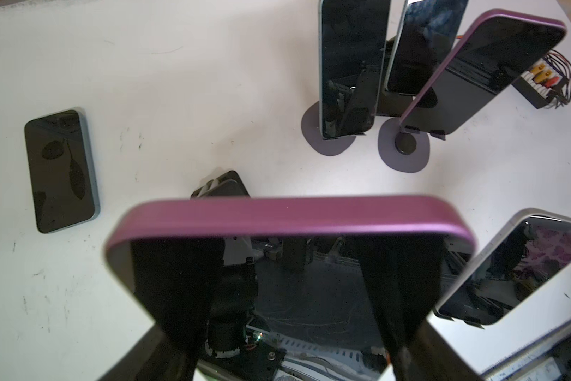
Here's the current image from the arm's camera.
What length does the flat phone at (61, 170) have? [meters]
I make the flat phone at (61, 170) about 0.149 meters.

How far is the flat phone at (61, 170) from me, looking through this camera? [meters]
Depth: 0.312 meters.

